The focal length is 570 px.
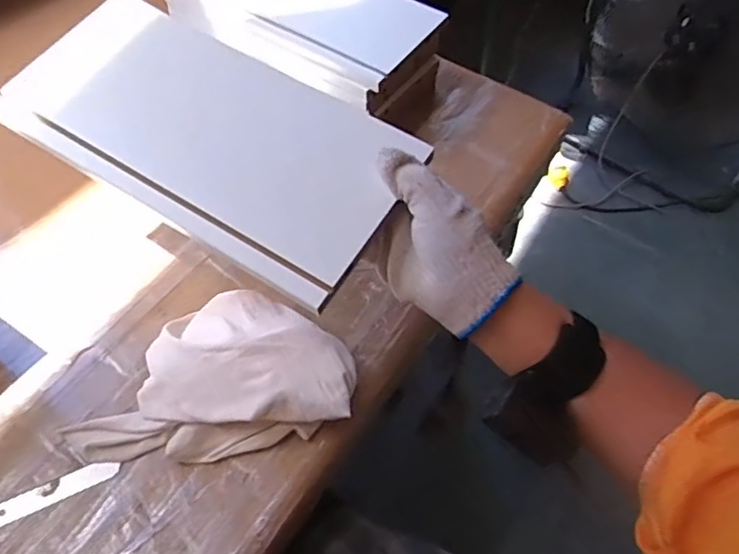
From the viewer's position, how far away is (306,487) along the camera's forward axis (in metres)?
0.458

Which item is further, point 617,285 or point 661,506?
point 617,285

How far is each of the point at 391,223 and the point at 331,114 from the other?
0.158 meters

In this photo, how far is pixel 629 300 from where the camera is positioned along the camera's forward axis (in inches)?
69.97

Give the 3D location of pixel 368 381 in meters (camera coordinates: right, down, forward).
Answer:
(0.000, 0.091, 0.499)

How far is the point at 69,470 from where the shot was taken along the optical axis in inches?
18.05

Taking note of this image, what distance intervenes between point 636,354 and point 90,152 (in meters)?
0.403

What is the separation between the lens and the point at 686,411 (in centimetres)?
36.2

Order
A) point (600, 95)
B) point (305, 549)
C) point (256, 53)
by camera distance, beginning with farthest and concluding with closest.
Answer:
1. point (600, 95)
2. point (256, 53)
3. point (305, 549)

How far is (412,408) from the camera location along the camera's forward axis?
4.427 feet

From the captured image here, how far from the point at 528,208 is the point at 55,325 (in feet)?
4.913

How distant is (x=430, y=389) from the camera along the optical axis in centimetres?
132.1

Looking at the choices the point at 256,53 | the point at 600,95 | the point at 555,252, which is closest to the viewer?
the point at 256,53

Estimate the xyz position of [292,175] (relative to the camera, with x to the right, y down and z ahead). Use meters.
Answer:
(-0.072, -0.096, 0.543)

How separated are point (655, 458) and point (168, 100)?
45.6 centimetres

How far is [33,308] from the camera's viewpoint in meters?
0.538

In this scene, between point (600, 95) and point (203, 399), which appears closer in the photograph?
point (203, 399)

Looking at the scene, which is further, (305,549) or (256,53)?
(256,53)

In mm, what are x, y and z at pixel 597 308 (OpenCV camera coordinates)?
(718, 98, 1780)

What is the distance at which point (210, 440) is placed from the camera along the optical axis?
46.0cm

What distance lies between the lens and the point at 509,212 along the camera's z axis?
2.080 feet

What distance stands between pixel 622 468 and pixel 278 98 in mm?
395

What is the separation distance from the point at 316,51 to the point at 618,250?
4.426ft
